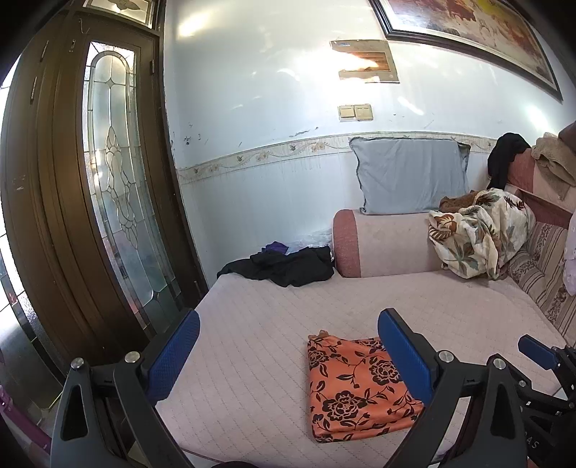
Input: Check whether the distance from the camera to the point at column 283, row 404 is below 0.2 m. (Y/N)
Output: N
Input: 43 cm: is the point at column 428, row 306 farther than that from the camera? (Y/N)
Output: Y
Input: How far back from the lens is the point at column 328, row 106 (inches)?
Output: 35.7 in
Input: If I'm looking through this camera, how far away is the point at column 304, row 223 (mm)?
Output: 1156 mm
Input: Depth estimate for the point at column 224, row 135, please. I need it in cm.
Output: 106.3 cm
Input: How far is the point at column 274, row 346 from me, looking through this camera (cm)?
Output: 55.8 cm
